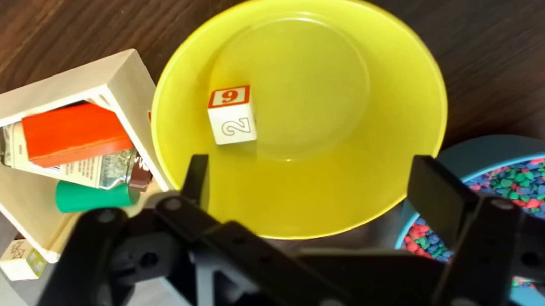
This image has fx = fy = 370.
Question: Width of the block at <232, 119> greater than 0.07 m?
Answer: no

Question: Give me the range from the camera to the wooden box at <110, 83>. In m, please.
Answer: 0.223 m

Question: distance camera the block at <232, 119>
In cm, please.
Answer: 25.5 cm

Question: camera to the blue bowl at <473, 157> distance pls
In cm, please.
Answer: 26.1 cm

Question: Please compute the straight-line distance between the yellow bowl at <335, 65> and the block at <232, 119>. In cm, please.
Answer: 8.3 cm

